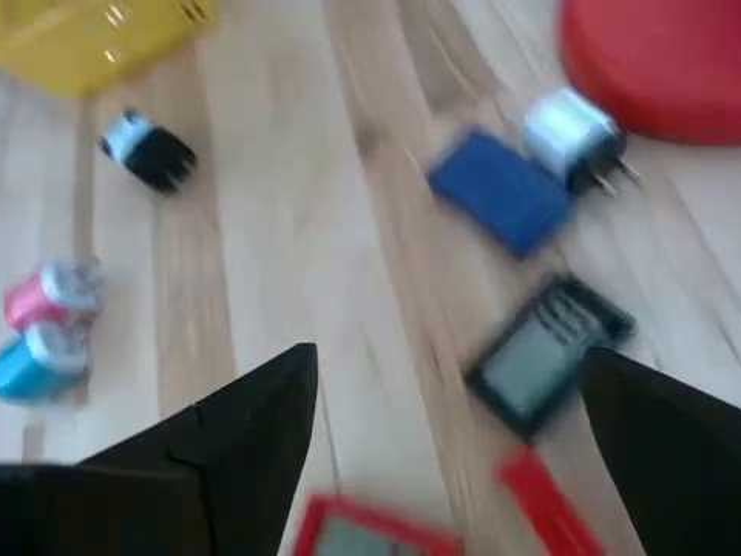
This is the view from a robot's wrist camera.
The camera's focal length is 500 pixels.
Query: Find the true width of the blue case. In m, please. Answer in a sentence.
Result: To fit around the blue case, the fingers should spread 0.034 m.
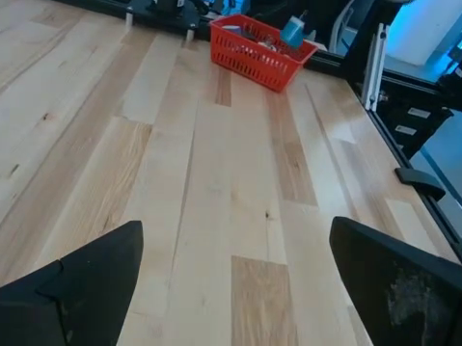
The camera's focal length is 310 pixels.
Query: Find the true width of the red basket. In m, please. Answer in a sentence.
Result: To fit around the red basket, the fingers should spread 0.141 m.
